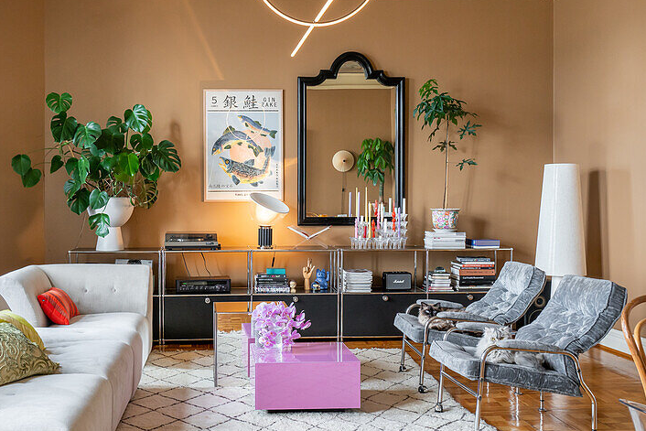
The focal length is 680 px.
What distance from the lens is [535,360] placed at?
3.74 meters

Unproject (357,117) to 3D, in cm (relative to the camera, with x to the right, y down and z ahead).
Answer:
(32, -92, 643)

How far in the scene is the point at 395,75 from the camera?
6.50m

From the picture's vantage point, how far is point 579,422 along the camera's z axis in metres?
3.82

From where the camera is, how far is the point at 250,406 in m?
3.99

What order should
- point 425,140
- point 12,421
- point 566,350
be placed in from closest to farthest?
point 12,421 → point 566,350 → point 425,140

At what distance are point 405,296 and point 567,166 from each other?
5.74ft

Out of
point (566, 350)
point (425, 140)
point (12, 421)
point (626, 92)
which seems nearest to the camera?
point (12, 421)

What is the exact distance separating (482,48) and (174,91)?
2.96 m

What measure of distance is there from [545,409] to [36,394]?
2.85 m

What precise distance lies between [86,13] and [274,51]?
1742mm

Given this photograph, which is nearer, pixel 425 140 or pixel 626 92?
pixel 626 92

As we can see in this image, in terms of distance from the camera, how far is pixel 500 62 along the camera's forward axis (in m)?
6.61

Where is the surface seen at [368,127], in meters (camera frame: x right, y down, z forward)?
(0.42, -0.83, 6.43)

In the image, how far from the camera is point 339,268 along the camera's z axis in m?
6.02

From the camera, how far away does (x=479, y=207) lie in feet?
21.6

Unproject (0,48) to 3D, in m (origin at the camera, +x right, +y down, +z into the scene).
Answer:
(-2.78, -1.43, 5.79)

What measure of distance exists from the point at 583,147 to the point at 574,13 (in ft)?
4.09

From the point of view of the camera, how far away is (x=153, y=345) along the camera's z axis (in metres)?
5.79

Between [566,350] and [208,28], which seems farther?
[208,28]

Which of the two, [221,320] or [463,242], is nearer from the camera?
[221,320]

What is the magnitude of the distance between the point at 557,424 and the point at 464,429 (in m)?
0.56

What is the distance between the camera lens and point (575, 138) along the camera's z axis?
6.33 metres
